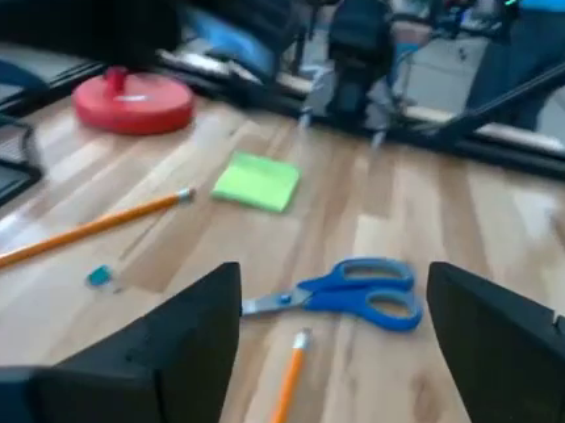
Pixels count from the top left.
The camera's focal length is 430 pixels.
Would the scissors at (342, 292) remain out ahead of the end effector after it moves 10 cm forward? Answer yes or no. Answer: yes
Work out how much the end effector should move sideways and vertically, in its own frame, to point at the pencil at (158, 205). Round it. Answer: 15 cm to the left / 8 cm down
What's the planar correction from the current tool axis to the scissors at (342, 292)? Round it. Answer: 2 cm to the right / 12 cm down
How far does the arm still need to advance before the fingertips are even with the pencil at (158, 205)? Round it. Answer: approx. 28 cm
